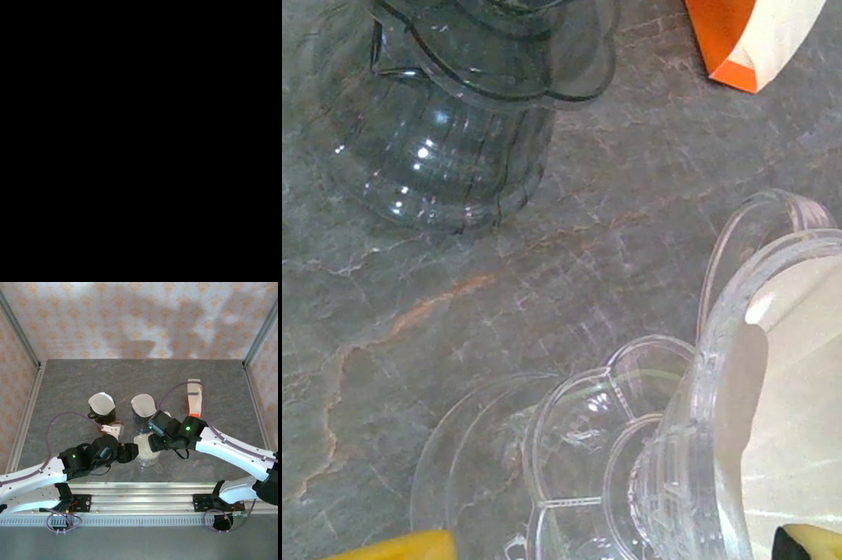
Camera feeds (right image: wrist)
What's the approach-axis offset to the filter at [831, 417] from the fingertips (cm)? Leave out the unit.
5.7
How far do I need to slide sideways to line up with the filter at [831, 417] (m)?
right by 0.057
